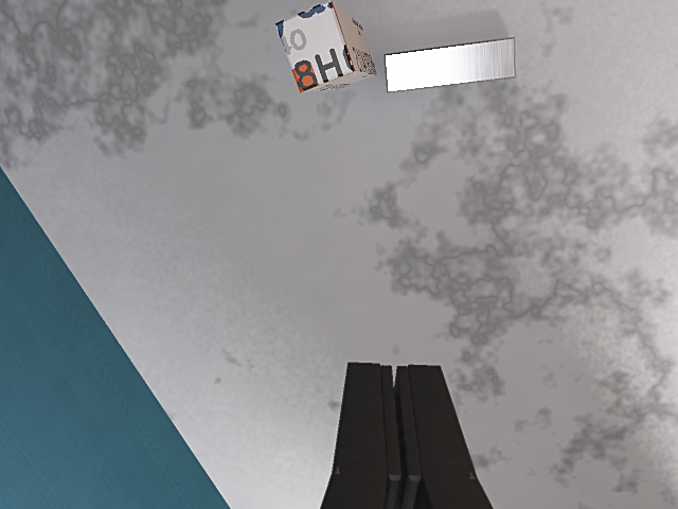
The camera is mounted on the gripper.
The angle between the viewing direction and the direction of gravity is 21°.
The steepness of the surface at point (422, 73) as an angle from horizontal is 0°.
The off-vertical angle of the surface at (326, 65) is 90°.
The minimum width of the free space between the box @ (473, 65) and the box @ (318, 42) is 0.5 cm.
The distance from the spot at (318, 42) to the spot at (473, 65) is 9.0 cm.
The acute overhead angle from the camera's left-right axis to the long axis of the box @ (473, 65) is 7°.
